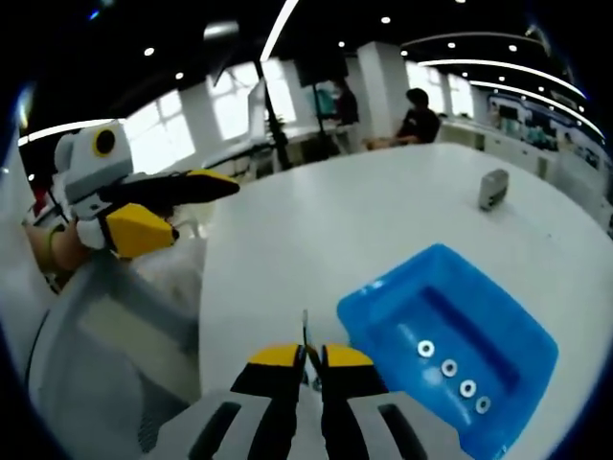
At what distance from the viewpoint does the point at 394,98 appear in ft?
8.85

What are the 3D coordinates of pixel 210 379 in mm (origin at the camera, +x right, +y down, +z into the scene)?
(-96, 132, 147)

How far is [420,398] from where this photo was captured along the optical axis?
10.5cm

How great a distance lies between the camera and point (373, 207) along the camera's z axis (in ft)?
1.15

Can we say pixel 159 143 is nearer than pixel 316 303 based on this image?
No

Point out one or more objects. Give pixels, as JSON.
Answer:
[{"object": "tweezers", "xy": [304, 330]}, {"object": "small grey box", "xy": [493, 187]}]

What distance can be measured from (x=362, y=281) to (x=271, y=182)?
461mm

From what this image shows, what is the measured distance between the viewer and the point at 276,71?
9.581 feet

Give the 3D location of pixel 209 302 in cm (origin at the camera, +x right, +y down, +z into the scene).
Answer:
(-13.0, 7.6, 23.4)

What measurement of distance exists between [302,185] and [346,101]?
205.6 centimetres

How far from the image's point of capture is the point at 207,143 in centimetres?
332.5

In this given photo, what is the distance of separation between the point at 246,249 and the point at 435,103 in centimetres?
596.2

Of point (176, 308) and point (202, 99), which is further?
point (202, 99)

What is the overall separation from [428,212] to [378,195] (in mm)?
113

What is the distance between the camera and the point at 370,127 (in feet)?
12.59

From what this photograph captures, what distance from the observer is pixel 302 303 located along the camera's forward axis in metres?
0.21

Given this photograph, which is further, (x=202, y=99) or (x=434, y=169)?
(x=202, y=99)

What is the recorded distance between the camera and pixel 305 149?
2.50m
